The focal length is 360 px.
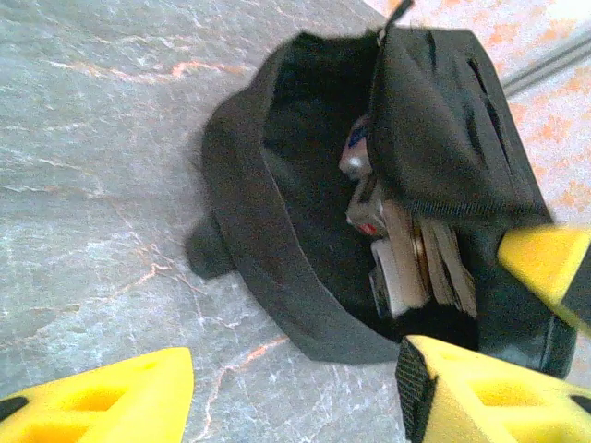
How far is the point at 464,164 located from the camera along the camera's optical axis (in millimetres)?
193

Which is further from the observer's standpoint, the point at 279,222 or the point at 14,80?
the point at 14,80

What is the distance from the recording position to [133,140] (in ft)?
0.933

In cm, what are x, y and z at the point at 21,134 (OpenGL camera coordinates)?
(-18.0, 5.9, -24.0)

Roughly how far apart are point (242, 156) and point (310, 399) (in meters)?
0.217

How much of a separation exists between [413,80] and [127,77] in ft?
0.735

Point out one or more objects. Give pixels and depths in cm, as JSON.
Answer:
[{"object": "student bag", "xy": [263, 231], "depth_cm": 23.5}]

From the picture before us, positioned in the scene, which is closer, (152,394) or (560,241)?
(152,394)

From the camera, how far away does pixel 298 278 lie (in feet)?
0.715

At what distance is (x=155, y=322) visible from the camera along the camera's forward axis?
0.842 feet

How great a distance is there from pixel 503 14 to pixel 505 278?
0.631 meters

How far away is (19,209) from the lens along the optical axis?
227mm

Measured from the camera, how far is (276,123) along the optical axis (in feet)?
1.129

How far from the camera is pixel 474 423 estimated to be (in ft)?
0.183

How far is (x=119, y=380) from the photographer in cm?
7.1

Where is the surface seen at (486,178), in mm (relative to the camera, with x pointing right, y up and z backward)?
(101, 23, -186)

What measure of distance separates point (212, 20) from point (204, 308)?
0.290 meters

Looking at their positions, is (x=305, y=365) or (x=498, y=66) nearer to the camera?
(x=305, y=365)
